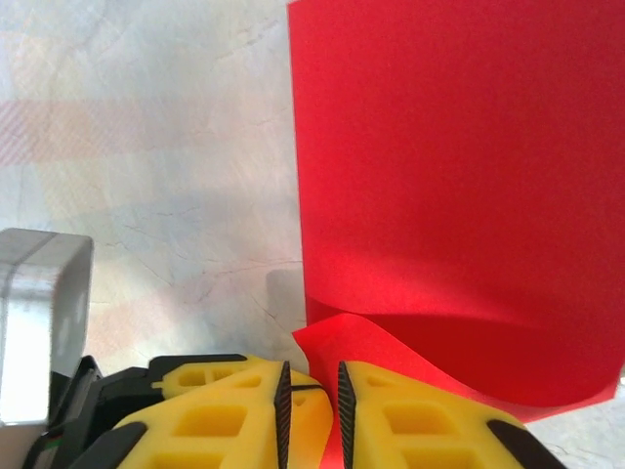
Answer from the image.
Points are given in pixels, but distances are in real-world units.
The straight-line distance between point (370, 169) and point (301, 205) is 3.2cm.
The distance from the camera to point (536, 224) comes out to 9.0cm.
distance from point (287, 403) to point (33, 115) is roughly 32.4cm
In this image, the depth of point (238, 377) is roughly 7.9cm.
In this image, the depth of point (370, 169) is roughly 11.6cm.
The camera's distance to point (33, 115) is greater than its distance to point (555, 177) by 21.1cm.
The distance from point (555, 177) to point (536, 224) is 1.2cm.
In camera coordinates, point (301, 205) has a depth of 13.8cm.
